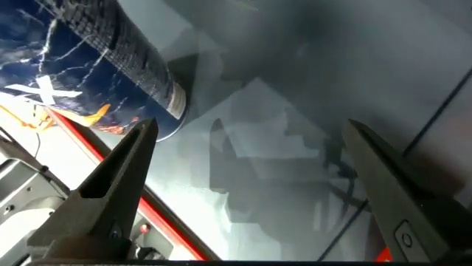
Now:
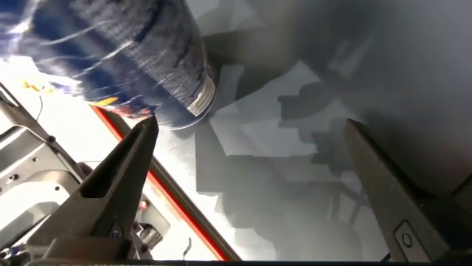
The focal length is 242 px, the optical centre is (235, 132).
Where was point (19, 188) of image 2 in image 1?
[16, 217]
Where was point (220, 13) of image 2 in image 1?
[181, 39]
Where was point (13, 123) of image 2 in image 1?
[7, 157]
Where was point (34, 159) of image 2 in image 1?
[28, 189]
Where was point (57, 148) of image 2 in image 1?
[50, 177]
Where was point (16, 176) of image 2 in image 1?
[12, 206]
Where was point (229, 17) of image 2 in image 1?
[189, 41]
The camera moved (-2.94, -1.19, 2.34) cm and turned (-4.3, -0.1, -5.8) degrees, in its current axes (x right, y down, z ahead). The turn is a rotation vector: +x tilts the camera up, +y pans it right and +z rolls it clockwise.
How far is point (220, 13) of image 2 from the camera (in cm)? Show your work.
Match in image 1: (181, 39)
Lens distortion: small
Without the rotation = (181, 39) rotated by (4.3, 0.1, 5.8) degrees = (191, 12)
Disparity in x = 191 − 220 = -29 px
Pixels from centre = 191 − 235 = -44 px
Depth = (focal length × move right − pixels from centre × move ahead) / disparity = (242 × (-2.94) − (-44) × 2.34) / (-29) = (-711.48 − (-102.96)) / (-29) = -608.52 / (-29) = 21.0 cm
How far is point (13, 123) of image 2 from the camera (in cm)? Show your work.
Match in image 1: (7, 157)
Lens distortion: small
Without the rotation = (7, 157) rotated by (4.3, 0.1, 5.8) degrees = (8, 116)
Disparity in y = 116 − 123 = -7 px, too small to triangulate
Estimated depth ≈ 33.0 cm
